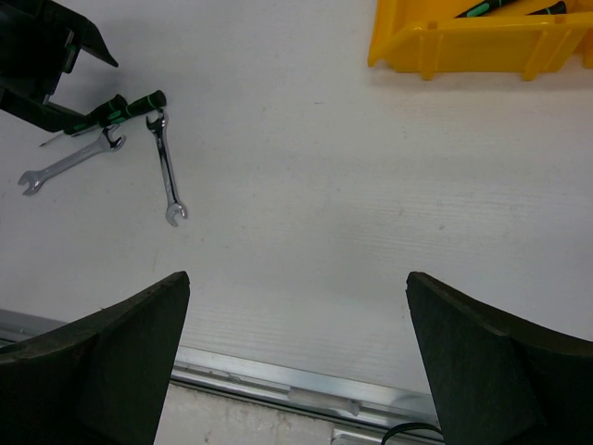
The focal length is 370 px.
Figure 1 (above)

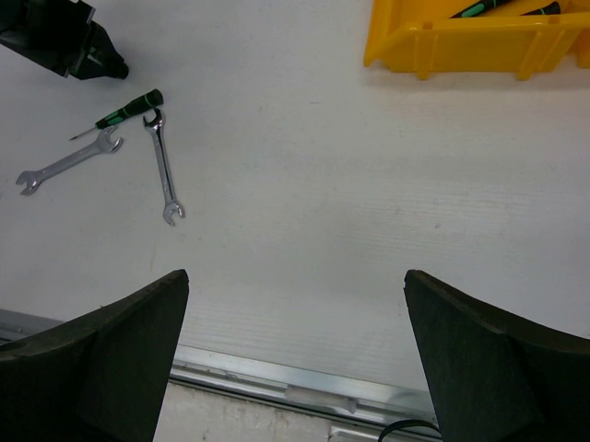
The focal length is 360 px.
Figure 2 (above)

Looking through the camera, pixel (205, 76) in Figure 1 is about 43.2 cm away.
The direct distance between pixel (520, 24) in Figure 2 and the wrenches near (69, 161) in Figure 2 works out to 50.8 cm.
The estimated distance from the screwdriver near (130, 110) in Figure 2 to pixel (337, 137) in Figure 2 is 26.0 cm.
